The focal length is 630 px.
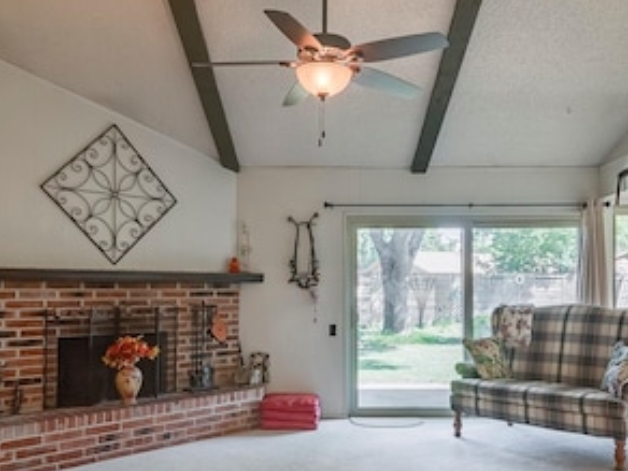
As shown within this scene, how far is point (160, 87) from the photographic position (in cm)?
486

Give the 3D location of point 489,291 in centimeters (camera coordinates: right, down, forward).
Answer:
(164, 53, 581)

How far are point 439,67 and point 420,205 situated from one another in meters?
1.55

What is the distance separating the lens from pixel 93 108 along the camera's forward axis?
16.1 feet

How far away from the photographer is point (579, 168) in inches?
228

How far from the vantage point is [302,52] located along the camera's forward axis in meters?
3.00

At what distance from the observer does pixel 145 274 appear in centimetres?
493

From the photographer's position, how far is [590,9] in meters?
4.13

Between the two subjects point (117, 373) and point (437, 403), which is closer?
point (117, 373)

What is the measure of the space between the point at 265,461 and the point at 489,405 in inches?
68.6

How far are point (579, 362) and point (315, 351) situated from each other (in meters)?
2.26

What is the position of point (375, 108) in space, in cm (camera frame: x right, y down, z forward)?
(50, -100, 516)

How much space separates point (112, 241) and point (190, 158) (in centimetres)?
105

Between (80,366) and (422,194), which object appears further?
(422,194)

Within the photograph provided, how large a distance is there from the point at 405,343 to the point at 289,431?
1.38 meters

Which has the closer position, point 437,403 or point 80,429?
point 80,429

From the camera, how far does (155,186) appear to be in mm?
5276

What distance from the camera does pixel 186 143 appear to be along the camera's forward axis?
5.50 m

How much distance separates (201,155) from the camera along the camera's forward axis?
5635 mm

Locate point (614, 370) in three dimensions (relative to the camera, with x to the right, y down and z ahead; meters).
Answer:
(2.09, 0.95, 4.29)

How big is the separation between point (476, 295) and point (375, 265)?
0.98 metres
